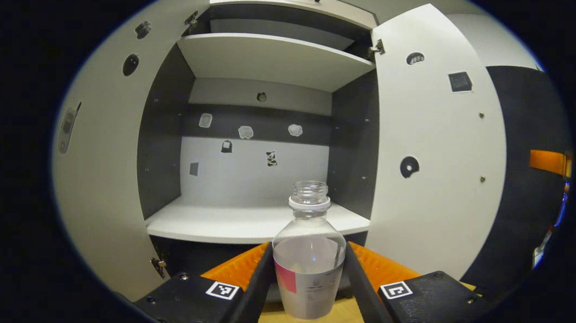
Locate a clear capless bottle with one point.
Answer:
[308, 258]

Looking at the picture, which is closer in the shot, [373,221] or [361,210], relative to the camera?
[373,221]

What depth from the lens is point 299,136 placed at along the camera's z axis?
545 millimetres

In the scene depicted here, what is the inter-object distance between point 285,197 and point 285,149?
0.17m

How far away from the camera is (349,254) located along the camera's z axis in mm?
111

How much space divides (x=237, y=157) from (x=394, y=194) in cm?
42.4

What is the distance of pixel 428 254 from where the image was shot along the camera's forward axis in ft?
0.53

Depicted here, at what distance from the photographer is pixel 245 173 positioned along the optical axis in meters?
0.52

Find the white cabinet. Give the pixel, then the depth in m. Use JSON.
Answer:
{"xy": [256, 219], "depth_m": 0.332}

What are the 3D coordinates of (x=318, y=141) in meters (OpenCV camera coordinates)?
(0.098, -0.074, 0.559)

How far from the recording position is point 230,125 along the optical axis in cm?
49.7

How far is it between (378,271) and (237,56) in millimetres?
511

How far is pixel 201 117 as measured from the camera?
1.557 ft

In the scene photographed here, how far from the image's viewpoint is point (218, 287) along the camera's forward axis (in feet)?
0.21

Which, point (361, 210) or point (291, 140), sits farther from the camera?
point (291, 140)

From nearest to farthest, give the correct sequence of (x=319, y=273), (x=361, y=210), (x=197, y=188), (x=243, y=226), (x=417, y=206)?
(x=319, y=273)
(x=417, y=206)
(x=243, y=226)
(x=361, y=210)
(x=197, y=188)

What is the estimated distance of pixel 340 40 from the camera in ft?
1.36

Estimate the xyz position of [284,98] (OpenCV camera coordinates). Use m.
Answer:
(-0.016, -0.227, 0.528)

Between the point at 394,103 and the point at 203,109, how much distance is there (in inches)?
19.93
